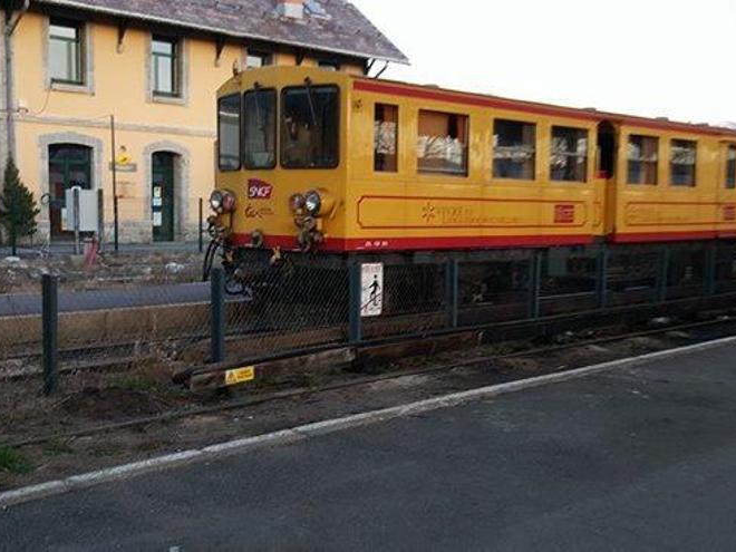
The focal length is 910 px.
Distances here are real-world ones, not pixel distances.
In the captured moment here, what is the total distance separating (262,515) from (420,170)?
257 inches

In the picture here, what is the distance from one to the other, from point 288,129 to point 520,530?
6982mm

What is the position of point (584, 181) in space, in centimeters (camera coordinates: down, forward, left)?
(-138, 1341, -316)

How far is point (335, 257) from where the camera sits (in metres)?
10.5

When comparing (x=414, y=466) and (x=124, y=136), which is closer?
(x=414, y=466)

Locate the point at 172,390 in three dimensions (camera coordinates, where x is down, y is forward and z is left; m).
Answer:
(1.08, 8.43, 1.84)

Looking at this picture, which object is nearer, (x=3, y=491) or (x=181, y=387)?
(x=3, y=491)

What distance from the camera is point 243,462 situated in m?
6.18

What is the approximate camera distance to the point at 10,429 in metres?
6.99

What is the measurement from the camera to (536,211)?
1264 centimetres

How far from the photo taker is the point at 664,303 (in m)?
13.9

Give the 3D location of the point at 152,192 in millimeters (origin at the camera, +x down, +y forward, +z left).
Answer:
(-2535, 27154, 6534)

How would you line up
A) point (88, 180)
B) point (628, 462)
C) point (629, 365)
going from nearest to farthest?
point (628, 462) < point (629, 365) < point (88, 180)

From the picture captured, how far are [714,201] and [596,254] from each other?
4023mm

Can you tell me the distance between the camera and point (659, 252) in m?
13.9

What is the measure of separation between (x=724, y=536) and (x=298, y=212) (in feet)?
21.4

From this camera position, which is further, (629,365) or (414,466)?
(629,365)

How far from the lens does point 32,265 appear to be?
18708 mm

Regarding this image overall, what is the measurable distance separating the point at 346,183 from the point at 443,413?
3.45m

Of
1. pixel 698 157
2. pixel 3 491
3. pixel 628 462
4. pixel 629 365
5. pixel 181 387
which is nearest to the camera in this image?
pixel 3 491

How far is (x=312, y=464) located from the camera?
20.3ft

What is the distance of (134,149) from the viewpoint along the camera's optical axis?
26400 mm

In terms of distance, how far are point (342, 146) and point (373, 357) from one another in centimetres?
242
